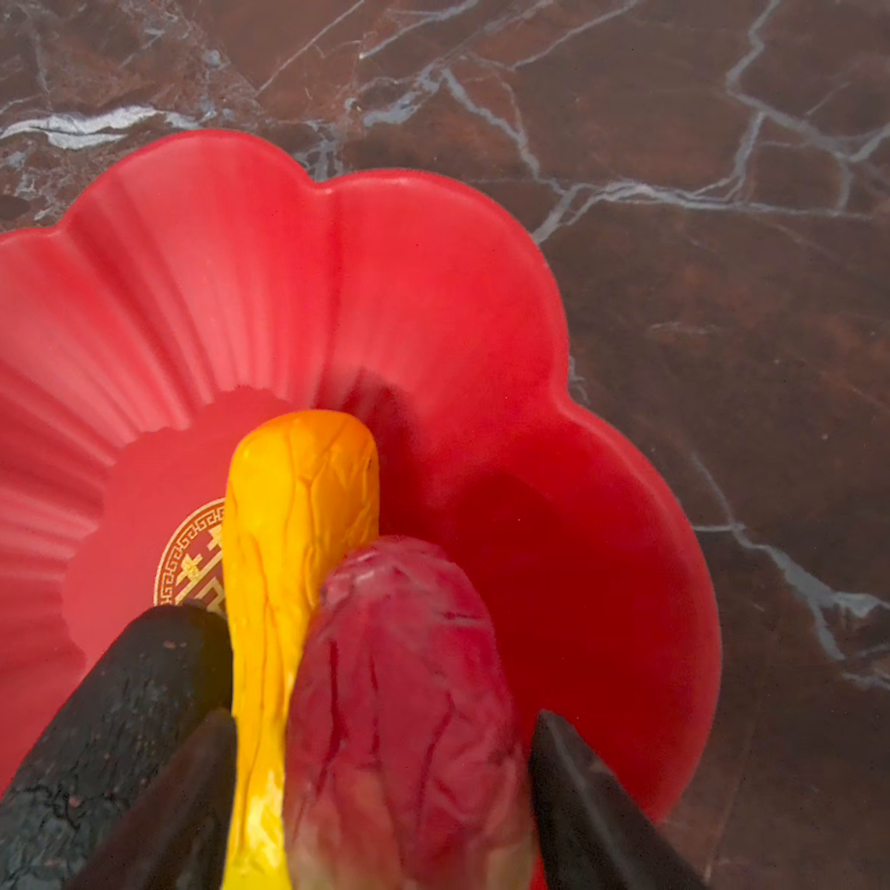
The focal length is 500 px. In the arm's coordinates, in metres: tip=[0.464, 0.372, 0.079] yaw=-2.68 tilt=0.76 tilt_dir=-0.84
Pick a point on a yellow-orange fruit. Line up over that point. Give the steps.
Yellow-orange fruit: at (300, 494)
Where the gripper would land: (372, 734)
Gap right in the image ≈ -0.023 m
Gap up in the image ≈ 0.047 m
Image right, in the arm's axes = (cos(yaw), sin(yaw)) = (cos(-2.68), sin(-2.68)) = (-0.895, -0.445)
Image up, in the arm's axes = (-sin(yaw), cos(yaw)) = (0.445, -0.895)
Move = gap right × image right + gap up × image up = -0.023 × (-0.895, -0.445) + 0.047 × (0.445, -0.895) = (0.041, -0.032) m
Target = tip + move = (0.464, 0.372) + (0.041, -0.032) = (0.505, 0.340) m
Length of the move = √(0.041² + (-0.032)²) = 0.052 m
Lined up before the move (within 0.02 m)? 0.052 ≥ 0.02, so no
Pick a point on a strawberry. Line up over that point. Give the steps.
Strawberry: at (408, 677)
Where the gripper would land: (372, 734)
Gap right in the image ≈ 0.009 m
Gap up in the image ≈ 0.011 m
Image right, in the arm's axes = (cos(yaw), sin(yaw)) = (cos(-2.68), sin(-2.68)) = (-0.895, -0.445)
Image up, in the arm's axes = (-sin(yaw), cos(yaw)) = (0.445, -0.895)
Move = gap right × image right + gap up × image up = 0.009 × (-0.895, -0.445) + 0.011 × (0.445, -0.895) = (-0.003, -0.014) m
Target = tip + move = (0.464, 0.372) + (-0.003, -0.014) = (0.461, 0.358) m
Length of the move = √((-0.003)² + (-0.014)²) = 0.014 m
Lined up before the move (within 0.02 m)? 0.014 < 0.02, so yes
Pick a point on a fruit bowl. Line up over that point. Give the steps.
Fruit bowl: at (224, 269)
Where the gripper would land: (372, 734)
Gap right in the image ≈ -0.057 m
Gap up in the image ≈ 0.120 m
Image right, in the arm's axes = (cos(yaw), sin(yaw)) = (cos(-2.68), sin(-2.68)) = (-0.895, -0.445)
Image up, in the arm's axes = (-sin(yaw), cos(yaw)) = (0.445, -0.895)
Move = gap right × image right + gap up × image up = -0.057 × (-0.895, -0.445) + 0.120 × (0.445, -0.895) = (0.104, -0.082) m
Target = tip + move = (0.464, 0.372) + (0.104, -0.082) = (0.568, 0.290) m
Length of the move = √(0.104² + (-0.082)²) = 0.132 m
Lined up before the move (within 0.02 m)? 0.132 ≥ 0.02, so no
